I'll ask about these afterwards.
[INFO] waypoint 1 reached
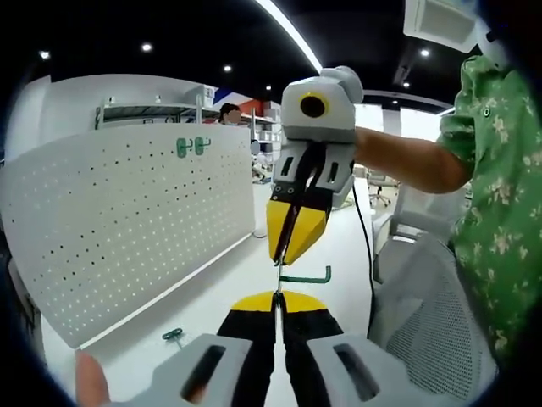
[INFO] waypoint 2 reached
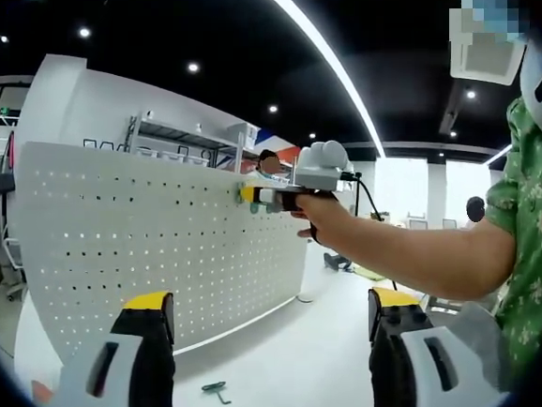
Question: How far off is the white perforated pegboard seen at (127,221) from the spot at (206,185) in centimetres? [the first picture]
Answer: 21.9 cm

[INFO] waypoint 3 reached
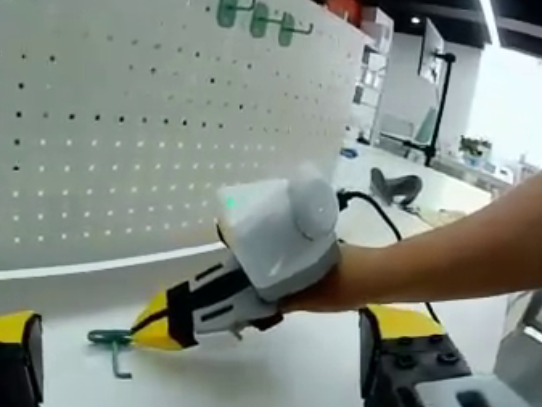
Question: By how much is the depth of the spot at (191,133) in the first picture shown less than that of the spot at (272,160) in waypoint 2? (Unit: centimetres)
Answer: 145.4 cm

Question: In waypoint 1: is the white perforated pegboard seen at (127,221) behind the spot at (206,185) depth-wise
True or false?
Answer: false

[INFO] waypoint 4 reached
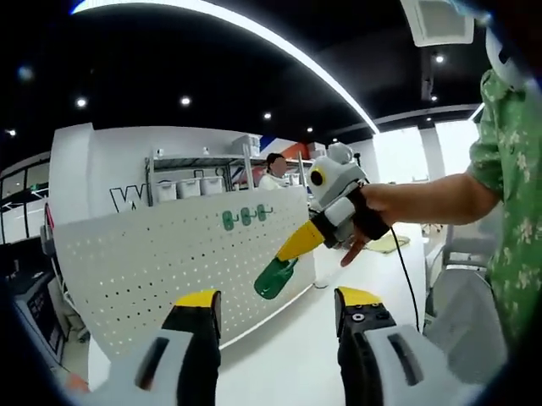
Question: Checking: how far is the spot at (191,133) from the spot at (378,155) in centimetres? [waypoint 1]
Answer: 38.0 cm

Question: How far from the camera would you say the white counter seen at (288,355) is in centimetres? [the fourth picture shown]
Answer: 30.1 cm

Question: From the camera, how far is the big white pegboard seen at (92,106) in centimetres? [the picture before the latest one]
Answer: 27.4 cm

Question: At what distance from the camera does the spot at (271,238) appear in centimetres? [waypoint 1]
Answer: 13.7 cm

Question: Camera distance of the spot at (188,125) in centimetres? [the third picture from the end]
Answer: 269.1 cm

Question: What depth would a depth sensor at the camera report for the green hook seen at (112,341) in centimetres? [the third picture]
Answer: 26.0 cm

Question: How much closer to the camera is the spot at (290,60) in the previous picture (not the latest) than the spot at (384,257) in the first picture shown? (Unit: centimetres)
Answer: 40.6 cm

